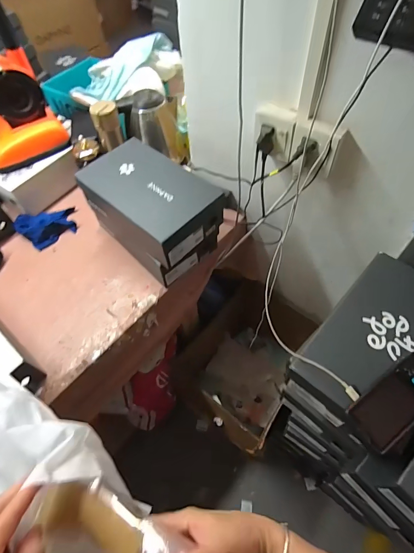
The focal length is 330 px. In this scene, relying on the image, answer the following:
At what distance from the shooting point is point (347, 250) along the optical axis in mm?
802

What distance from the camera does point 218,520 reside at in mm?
330

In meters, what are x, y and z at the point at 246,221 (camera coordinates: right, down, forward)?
(0.108, -0.150, 0.894)

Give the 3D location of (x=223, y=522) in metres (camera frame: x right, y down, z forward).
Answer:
(0.017, 0.247, 0.328)

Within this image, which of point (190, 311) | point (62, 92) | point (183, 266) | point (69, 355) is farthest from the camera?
point (62, 92)

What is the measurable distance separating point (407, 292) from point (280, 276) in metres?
0.54

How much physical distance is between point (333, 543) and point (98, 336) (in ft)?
3.33

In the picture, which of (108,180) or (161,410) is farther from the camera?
(161,410)

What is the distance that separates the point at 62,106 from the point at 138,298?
74.5cm

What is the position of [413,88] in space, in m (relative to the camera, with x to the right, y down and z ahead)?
(0.304, -0.277, 0.479)

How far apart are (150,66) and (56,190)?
459 millimetres

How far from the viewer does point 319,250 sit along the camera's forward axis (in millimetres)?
862

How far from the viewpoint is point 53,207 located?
0.92m

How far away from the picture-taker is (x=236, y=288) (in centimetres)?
108.6

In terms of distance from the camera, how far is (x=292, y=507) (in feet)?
3.63

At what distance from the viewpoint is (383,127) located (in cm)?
53.7

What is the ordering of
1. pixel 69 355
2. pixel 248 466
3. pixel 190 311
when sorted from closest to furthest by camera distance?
pixel 69 355
pixel 190 311
pixel 248 466

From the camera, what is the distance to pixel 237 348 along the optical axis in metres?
1.30

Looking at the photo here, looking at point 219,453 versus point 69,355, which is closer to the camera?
point 69,355

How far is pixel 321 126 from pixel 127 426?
3.586 ft

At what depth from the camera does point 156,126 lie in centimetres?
89.8

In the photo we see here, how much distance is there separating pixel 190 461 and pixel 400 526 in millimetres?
819

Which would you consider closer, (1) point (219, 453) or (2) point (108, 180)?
(2) point (108, 180)
